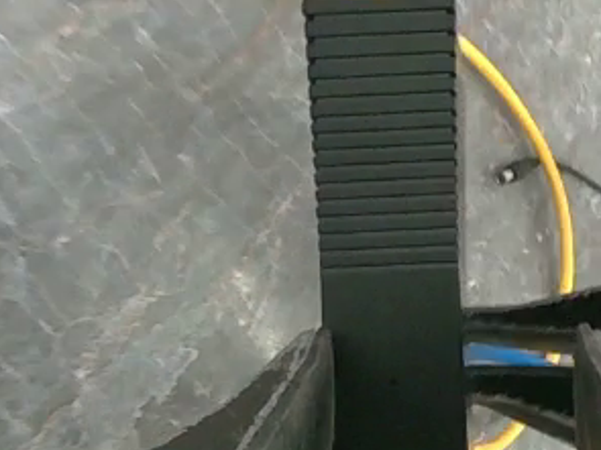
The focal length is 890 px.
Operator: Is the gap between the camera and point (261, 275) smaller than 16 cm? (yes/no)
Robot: no
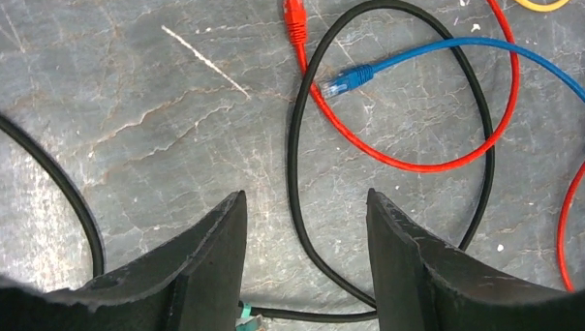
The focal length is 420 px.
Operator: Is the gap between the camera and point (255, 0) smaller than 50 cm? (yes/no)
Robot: yes
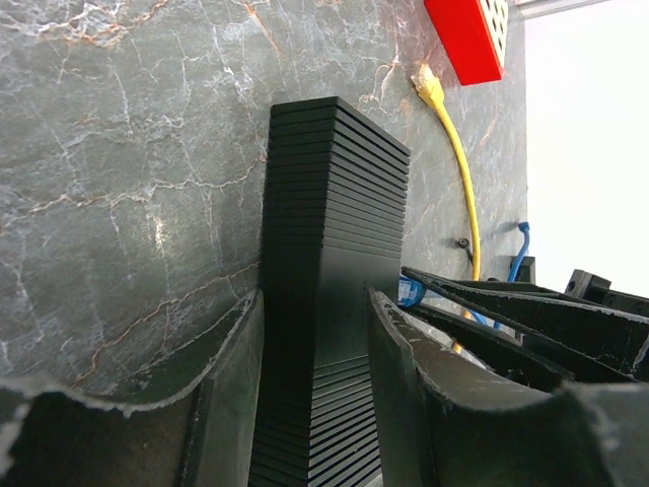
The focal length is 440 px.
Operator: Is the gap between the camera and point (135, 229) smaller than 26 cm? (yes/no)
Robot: yes
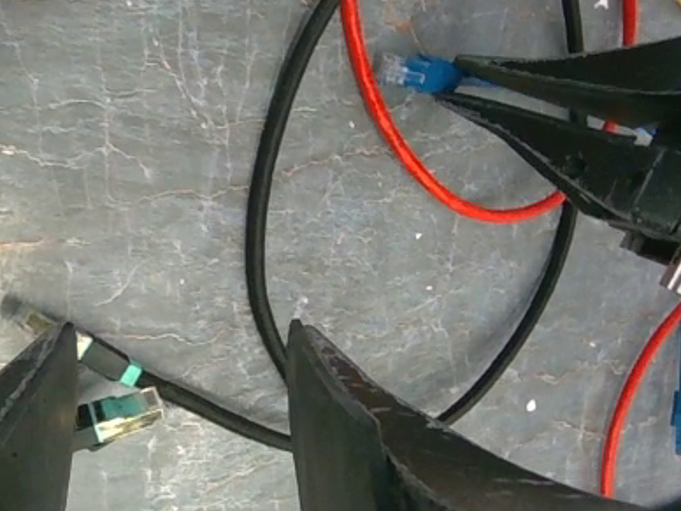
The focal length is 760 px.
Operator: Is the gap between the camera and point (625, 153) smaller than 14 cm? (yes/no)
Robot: no
